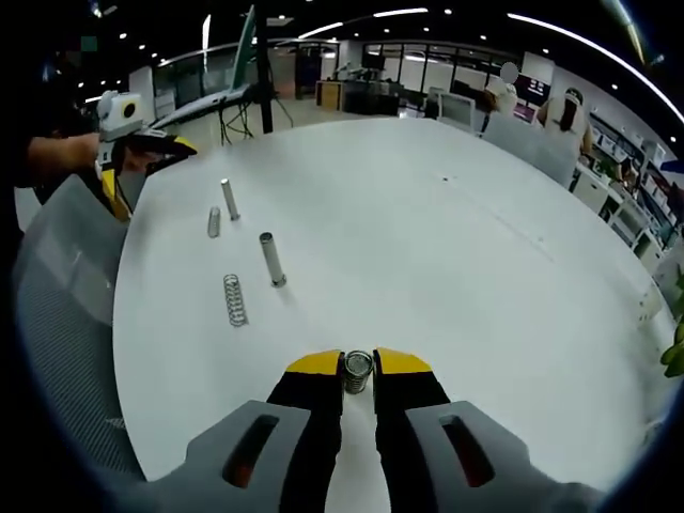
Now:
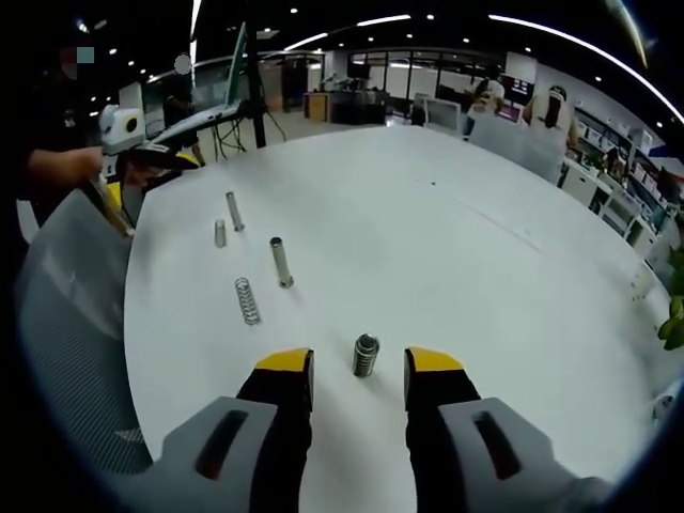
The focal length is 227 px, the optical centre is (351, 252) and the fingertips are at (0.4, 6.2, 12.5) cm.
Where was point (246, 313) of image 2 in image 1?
[233, 313]
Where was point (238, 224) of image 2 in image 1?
[234, 214]
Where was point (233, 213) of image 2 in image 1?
[229, 202]
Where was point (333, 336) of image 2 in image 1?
[324, 340]
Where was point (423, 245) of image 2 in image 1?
[430, 247]
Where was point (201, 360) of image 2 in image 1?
[185, 360]
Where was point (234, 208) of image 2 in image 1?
[230, 198]
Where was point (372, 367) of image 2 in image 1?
[365, 383]
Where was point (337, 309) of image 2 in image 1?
[331, 313]
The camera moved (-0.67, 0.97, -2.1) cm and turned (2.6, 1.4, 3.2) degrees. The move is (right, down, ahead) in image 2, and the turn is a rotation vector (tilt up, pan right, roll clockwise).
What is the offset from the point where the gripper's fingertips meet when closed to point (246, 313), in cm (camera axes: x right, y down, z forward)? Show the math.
Same point in image 1: (233, 313)
Lens distortion: large, but it has little effect on this depth
With the camera's turn undone = (233, 313) rotated by (-2.6, -1.4, -3.2) degrees = (228, 332)
Parallax in y = 332 − 313 = 19 px
Pixels from centre = 332 − 252 = 80 px
Depth = (focal length × move down − pixels from centre × move ahead) / parallax = (227 × 0.97 − 80 × (-2.1)) / 19 = (220.19 − (-168)) / 19 = 388.19 / 19 = 20.4 cm
Right of the camera ≈ -10.4 cm
Down from the camera ≈ 6.1 cm
From the fingertips = (right, down, depth) − fingertips = (-10.4, 6.1, 20.4) − (0.4, 6.2, 12.5) = (-10.8, -0.1, 7.9) cm
Between the fingers? no
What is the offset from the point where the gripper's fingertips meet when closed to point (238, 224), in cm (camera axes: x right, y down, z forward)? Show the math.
Same point in image 1: (234, 214)
Lens distortion: too large to triangulate
Depth ≈ 29.8 cm
Right of the camera ≈ -16.2 cm
Down from the camera ≈ -3.9 cm
From the fingertips = (right, down, depth) − fingertips = (-16.2, -3.9, 29.8) − (0.4, 6.2, 12.5) = (-16.6, -10.1, 17.3) cm
Between the fingers? no
